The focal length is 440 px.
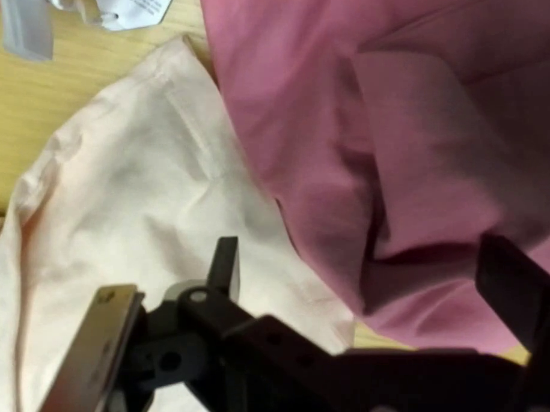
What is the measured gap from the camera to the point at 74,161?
0.668 ft

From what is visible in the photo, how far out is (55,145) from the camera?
0.20 m

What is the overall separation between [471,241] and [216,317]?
10.9 cm

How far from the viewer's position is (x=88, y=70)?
201 millimetres

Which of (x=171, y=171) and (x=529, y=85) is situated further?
(x=171, y=171)

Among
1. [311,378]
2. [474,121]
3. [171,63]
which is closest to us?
[311,378]

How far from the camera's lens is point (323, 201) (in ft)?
0.60

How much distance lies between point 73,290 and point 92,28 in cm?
11.6

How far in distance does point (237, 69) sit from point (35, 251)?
12.0 centimetres

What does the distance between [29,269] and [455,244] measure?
0.18m

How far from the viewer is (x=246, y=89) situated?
0.19 meters

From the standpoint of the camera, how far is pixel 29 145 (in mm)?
216

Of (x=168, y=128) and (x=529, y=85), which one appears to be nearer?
(x=529, y=85)

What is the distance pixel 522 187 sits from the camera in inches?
6.45

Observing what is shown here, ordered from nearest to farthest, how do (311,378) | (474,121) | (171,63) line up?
(311,378) → (474,121) → (171,63)

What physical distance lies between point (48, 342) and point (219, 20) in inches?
6.20

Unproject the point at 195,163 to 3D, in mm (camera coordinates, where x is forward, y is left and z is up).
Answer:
(203, 37, 20)

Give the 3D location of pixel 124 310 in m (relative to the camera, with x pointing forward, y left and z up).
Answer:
(0.105, 0.036, -0.025)

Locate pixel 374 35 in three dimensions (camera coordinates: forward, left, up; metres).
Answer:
(0.177, -0.040, 0.069)

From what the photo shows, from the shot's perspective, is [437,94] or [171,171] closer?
[437,94]

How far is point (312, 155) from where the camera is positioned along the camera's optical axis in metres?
0.18

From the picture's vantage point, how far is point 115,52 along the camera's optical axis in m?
0.20

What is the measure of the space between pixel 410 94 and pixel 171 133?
0.10m
